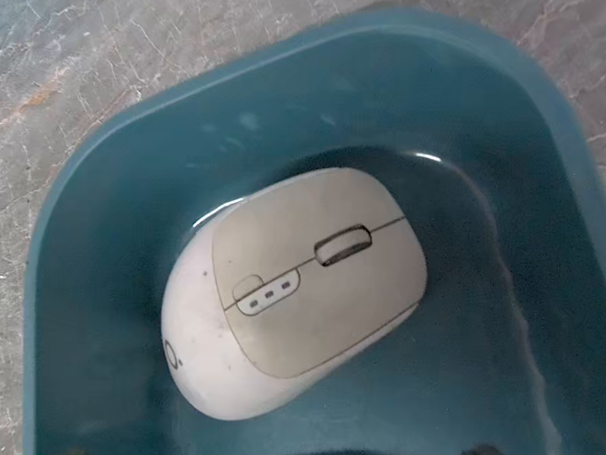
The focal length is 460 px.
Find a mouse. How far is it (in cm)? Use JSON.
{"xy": [296, 279], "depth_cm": 14.6}
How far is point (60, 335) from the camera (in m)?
0.15
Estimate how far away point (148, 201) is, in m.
0.18
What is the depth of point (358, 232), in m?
0.15
